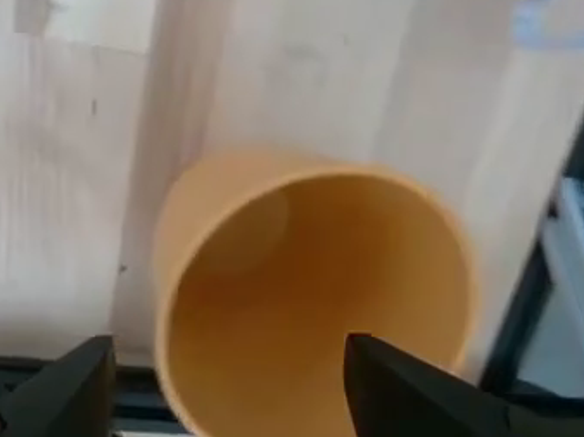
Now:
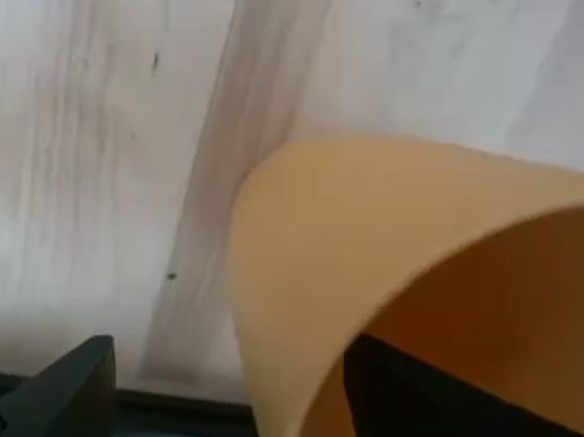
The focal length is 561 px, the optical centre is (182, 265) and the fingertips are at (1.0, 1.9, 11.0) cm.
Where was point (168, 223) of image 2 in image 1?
[115, 227]
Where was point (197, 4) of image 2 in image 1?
[120, 63]
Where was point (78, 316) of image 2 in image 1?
[54, 306]
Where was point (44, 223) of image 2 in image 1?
[20, 235]
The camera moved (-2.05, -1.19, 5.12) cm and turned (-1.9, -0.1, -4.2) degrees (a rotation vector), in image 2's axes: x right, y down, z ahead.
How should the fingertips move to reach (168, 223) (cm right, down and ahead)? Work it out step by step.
Match in image 1: (115, 227)
Lens distortion: small
Without the rotation = (115, 227) rotated by (1.9, 0.1, 4.2) degrees = (119, 203)
Shift in x = 119 - 168 = -49 px
Pixels from centre = 119 - 182 = -63 px
Depth = (focal length · move right - pixels from centre · move ahead) / shift = (561 · (-2.05) - (-63) · 5.12) / (-49) = (-1150.05 - (-322.56)) / (-49) = -827.49 / (-49) = 16.9 cm
Right of the camera = (x - centre x) · depth / focal length = (168 - 182) · 16.9 / 561 = -0.4 cm
Down from the camera = (y - centre y) · depth / focal length = (223 - 265) · 16.9 / 561 = -1.3 cm
From the fingertips = (right, down, depth) - fingertips = (-0.4, -1.3, 16.9) - (1.0, 1.9, 11.0) = (-1.4, -3.2, 5.9) cm
Between the fingers? no
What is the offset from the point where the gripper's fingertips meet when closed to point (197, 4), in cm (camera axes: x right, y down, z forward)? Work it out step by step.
Match in image 1: (120, 63)
Lens distortion: small
Without the rotation = (120, 63) rotated by (1.9, 0.1, 4.2) degrees = (136, 38)
Shift in x = 136 - 197 = -61 px
Pixels from centre = 136 - 182 = -46 px
Depth = (focal length · move right - pixels from centre · move ahead) / shift = (561 · (-2.05) - (-46) · 5.12) / (-61) = (-1150.05 - (-235.52)) / (-61) = -914.53 / (-61) = 15.0 cm
Right of the camera = (x - centre x) · depth / focal length = (197 - 182) · 15.0 / 561 = 0.4 cm
Down from the camera = (y - centre y) · depth / focal length = (4 - 265) · 15.0 / 561 = -7.0 cm
From the fingertips = (right, down, depth) - fingertips = (0.4, -7.0, 15.0) - (1.0, 1.9, 11.0) = (-0.6, -8.9, 4.0) cm
Between the fingers? no
